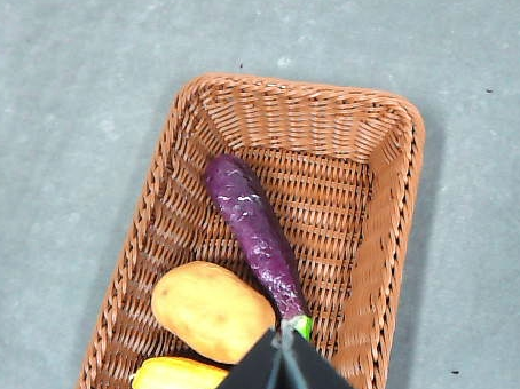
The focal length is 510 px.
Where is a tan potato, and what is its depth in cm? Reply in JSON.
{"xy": [211, 310], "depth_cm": 33.7}
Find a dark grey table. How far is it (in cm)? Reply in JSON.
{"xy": [16, 139], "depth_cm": 48.2}
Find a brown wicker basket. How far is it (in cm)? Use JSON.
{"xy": [316, 213], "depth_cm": 42.4}
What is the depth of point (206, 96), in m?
0.41
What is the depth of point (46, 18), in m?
0.53
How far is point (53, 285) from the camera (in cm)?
43.1
